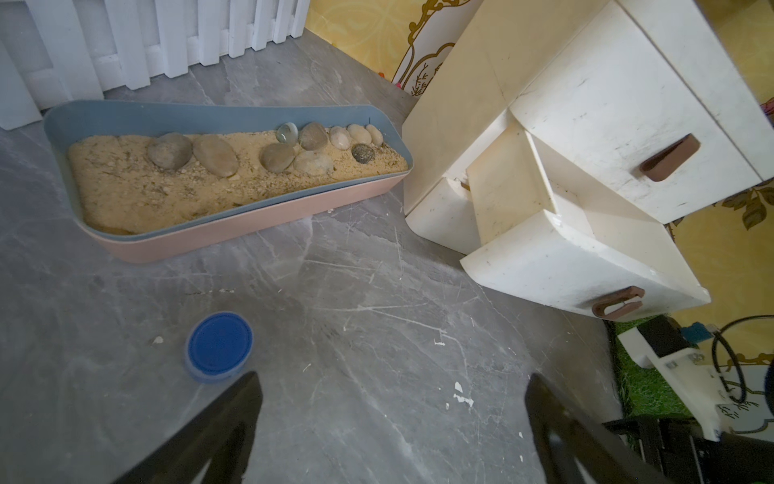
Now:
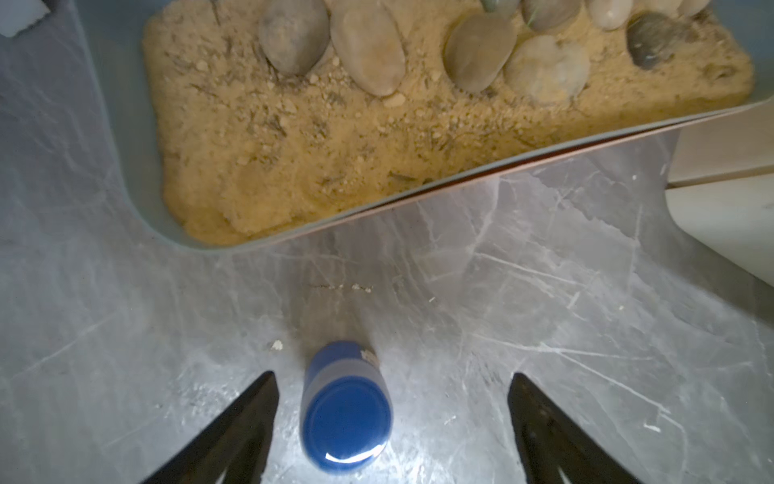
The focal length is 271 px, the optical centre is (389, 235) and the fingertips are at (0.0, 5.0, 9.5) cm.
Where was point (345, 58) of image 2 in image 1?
[202, 160]
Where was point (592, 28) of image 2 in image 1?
[335, 149]
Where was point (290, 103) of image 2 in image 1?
[169, 181]
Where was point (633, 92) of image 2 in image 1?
[357, 171]
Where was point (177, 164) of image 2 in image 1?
[95, 207]
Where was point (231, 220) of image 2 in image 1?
[133, 231]
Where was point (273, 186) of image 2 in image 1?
[161, 216]
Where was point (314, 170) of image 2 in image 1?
[187, 209]
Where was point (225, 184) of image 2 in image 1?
[129, 215]
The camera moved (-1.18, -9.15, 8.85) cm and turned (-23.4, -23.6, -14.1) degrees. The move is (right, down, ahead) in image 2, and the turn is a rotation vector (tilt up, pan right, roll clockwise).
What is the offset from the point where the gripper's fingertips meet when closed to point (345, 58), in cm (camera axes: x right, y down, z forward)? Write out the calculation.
In image 1: (202, 160)
Lens distortion: small
With the camera's turn undone = (202, 160) rotated by (23.4, 23.6, 14.1) degrees = (350, 9)
Disparity in y = 9 - 58 = -49 px
Pixels from centre = 9 - 235 = -226 px
Depth = (focal length * move down - pixels from centre * move ahead) / disparity = (271 * (-9.15) - (-226) * 8.85) / (-49) = (-2479.65 - (-2000.1)) / (-49) = -479.55 / (-49) = 9.8 cm
Right of the camera ≈ -1.6 cm
Down from the camera ≈ -6.0 cm
From the fingertips = (right, down, depth) - fingertips = (-1.6, -6.0, 9.8) - (0.0, 5.0, 9.5) = (-1.6, -11.0, 0.3) cm
Between the fingers? no
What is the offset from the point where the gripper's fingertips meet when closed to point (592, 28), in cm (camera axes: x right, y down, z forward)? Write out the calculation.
In image 1: (335, 149)
Lens distortion: small
With the camera's turn undone = (335, 149) rotated by (23.4, 23.6, 14.1) degrees = (496, -4)
Disparity in x = 496 - 592 = -96 px
Pixels from centre = 496 - 389 = 107 px
Depth = (focal length * move right - pixels from centre * move ahead) / disparity = (271 * (-1.18) - 107 * 8.85) / (-96) = (-319.78 - 946.95) / (-96) = -1266.73 / (-96) = 13.2 cm
Right of the camera ≈ 10.0 cm
Down from the camera ≈ -9.5 cm
From the fingertips = (right, down, depth) - fingertips = (10.0, -9.5, 13.2) - (0.0, 5.0, 9.5) = (10.0, -14.5, 3.7) cm
Between the fingers? no
